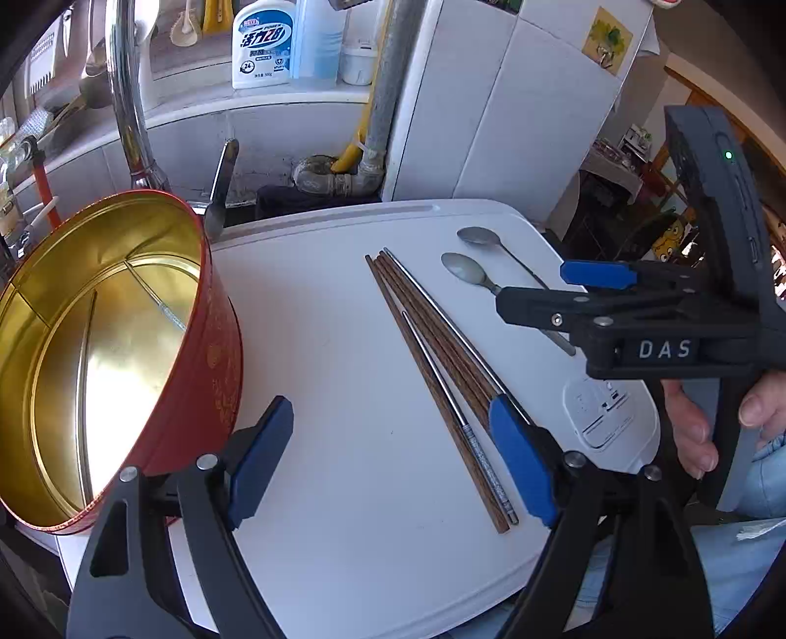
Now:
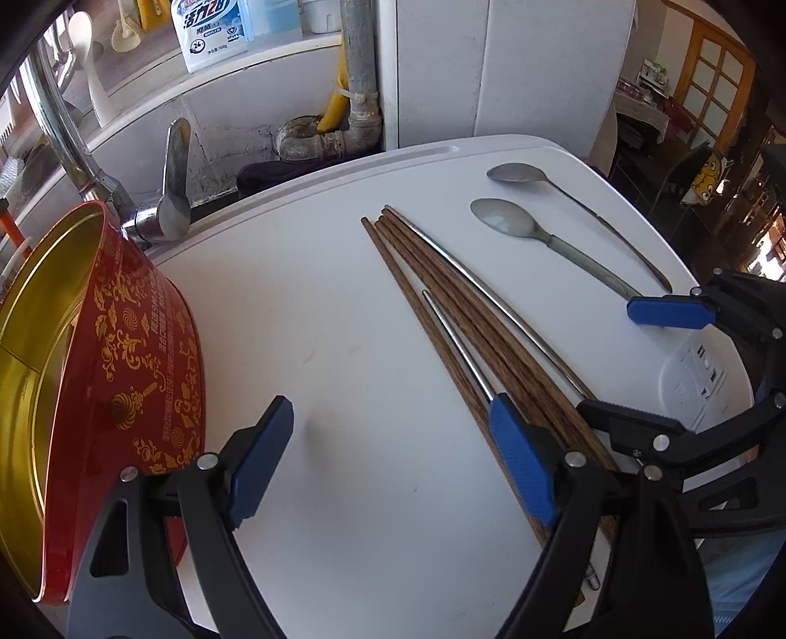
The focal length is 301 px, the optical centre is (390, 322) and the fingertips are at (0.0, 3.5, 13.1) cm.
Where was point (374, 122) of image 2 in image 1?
[378, 174]
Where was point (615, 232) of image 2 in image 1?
[545, 287]
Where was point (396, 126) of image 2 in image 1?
[394, 181]
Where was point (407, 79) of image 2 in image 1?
[413, 147]
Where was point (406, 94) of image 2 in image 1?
[408, 158]
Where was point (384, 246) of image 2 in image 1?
[380, 278]
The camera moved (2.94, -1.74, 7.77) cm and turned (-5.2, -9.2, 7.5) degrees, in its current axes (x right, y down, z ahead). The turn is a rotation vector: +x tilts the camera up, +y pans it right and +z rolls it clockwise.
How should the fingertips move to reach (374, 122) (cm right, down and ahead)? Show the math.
Same point in image 1: (378, 174)
Lens distortion: large, but it has little effect on this depth
Without the rotation = (378, 174) rotated by (5.2, 9.2, -7.5) degrees = (405, 138)
Shift in x = 405 - 374 = 31 px
Pixels from centre = 405 - 390 = 15 px
Depth = (focal length × move right - pixels from centre × move ahead) / shift = (301 × 2.94 - 15 × 7.77) / 31 = (884.94 - 116.55) / 31 = 768.39 / 31 = 24.8 cm
Right of the camera ≈ -1.5 cm
Down from the camera ≈ -19.6 cm
From the fingertips = (right, down, depth) - fingertips = (-1.5, -19.6, 24.8) - (0.0, 3.5, 13.1) = (-1.5, -23.1, 11.7) cm
Would closing now pinch that exact spot? no
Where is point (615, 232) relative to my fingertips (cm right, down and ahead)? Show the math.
Same point in image 1: (545, 287)
Lens distortion: too large to triangulate
Estimated depth ≈ 16.9 cm
Right of the camera ≈ 16.6 cm
Down from the camera ≈ -6.6 cm
From the fingertips = (right, down, depth) - fingertips = (16.6, -6.6, 16.9) - (0.0, 3.5, 13.1) = (16.6, -10.1, 3.8) cm
Would closing now pinch that exact spot? no
